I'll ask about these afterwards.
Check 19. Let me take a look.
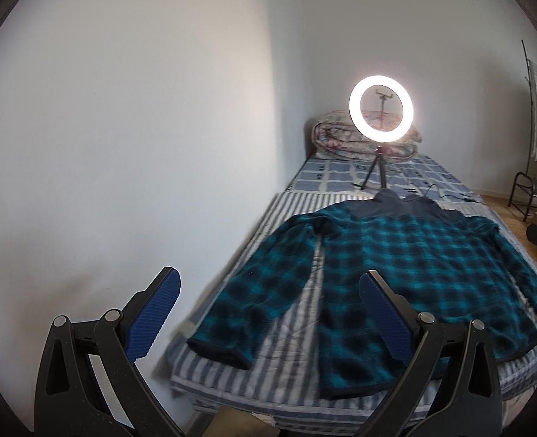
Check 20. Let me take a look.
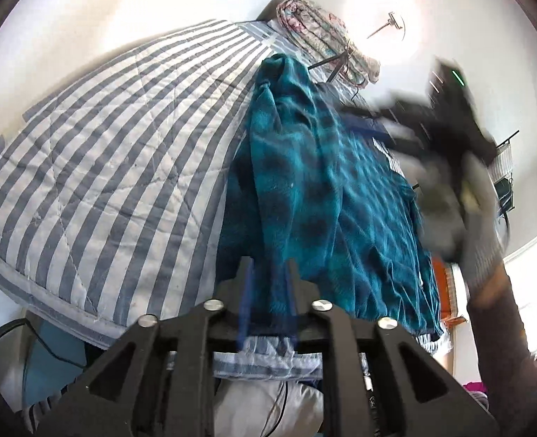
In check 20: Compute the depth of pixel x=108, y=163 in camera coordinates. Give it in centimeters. 11 cm
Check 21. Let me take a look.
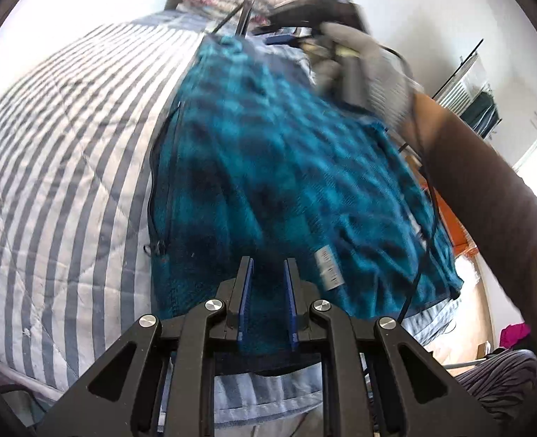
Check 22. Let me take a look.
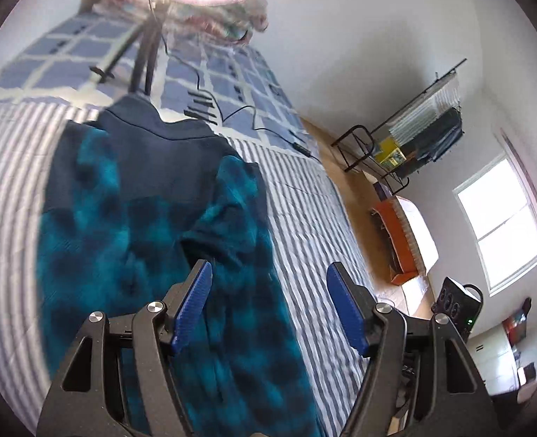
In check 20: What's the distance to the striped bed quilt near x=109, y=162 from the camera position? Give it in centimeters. 11 cm
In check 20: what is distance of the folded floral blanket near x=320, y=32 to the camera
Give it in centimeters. 79 cm
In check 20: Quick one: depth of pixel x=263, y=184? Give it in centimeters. 14 cm
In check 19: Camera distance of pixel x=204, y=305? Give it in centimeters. 41 cm
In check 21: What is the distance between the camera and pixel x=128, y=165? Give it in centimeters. 17 cm
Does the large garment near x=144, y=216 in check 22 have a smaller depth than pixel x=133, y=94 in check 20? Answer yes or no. no
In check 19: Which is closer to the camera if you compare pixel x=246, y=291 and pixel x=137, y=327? pixel x=137, y=327
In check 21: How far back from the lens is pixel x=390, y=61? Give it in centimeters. 14 cm
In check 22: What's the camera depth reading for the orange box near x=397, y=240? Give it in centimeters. 159 cm
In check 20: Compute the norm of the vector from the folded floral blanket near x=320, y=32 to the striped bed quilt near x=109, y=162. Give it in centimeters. 121 cm
